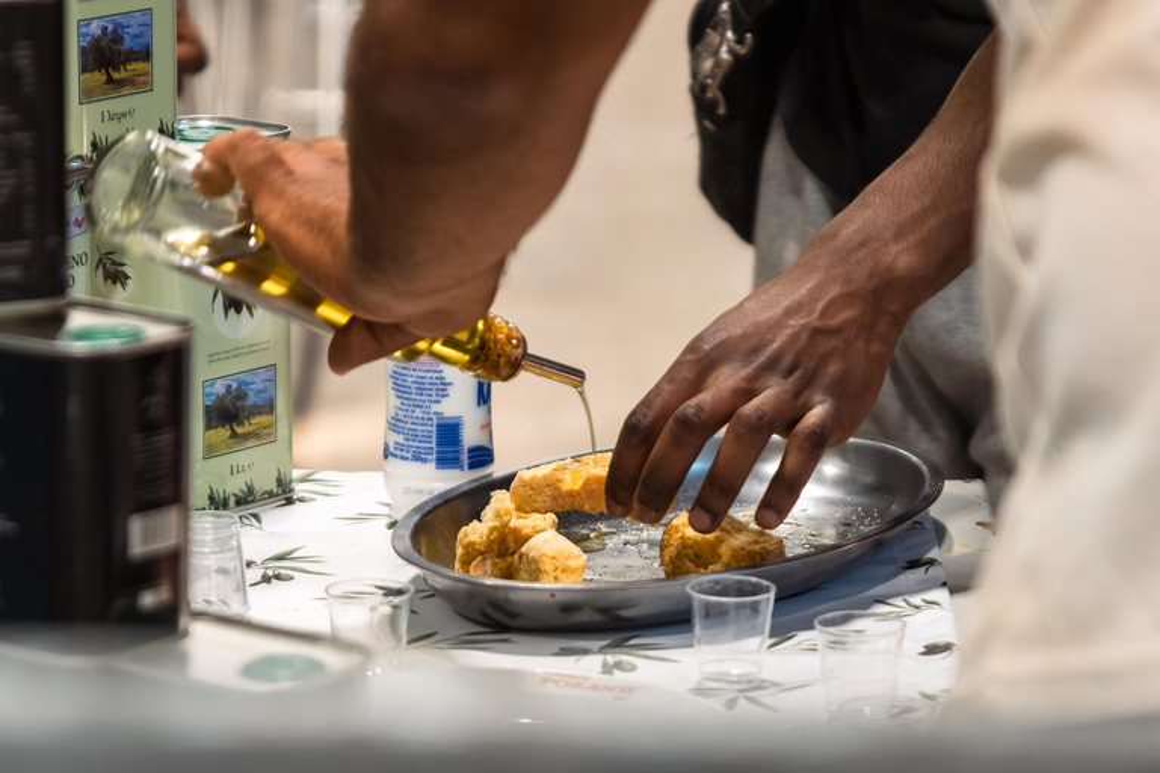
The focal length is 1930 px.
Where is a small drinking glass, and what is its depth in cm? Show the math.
Position in the image: (864, 669)
Edges: (840, 612), (888, 722)
Span in pixels = √((888 − 840)² + (722 − 612)²) = 120 px
Real span ≈ 6.1 cm
Distance = focal length × real span ÷ span in pixels = 1930 × 6.1 ÷ 120 = 98.1 cm
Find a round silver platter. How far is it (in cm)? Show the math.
Position in the image: (632, 550)
Edges: (428, 582), (940, 491)
Span in pixels = √((940 − 428)² + (582 − 491)²) = 520 px
Real span ≈ 32.8 cm
Distance = focal length × real span ÷ span in pixels = 1930 × 32.8 ÷ 520 = 121.7 cm
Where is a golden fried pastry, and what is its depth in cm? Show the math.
Position in the image: (716, 547)
Edges: (660, 550), (781, 542)
Span in pixels = √((781 − 660)² + (550 − 542)²) = 121 px
Real span ≈ 7.3 cm
Distance = focal length × real span ÷ span in pixels = 1930 × 7.3 ÷ 121 = 116.4 cm
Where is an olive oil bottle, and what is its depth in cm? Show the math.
Position in the image: (251, 267)
Edges: (92, 177), (582, 385)
Span in pixels = √((582 − 92)² + (385 − 177)²) = 532 px
Real span ≈ 29.6 cm
Distance = focal length × real span ÷ span in pixels = 1930 × 29.6 ÷ 532 = 107.4 cm
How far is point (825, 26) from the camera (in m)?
1.602
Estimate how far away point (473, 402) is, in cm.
128.8
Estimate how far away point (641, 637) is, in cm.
111.2
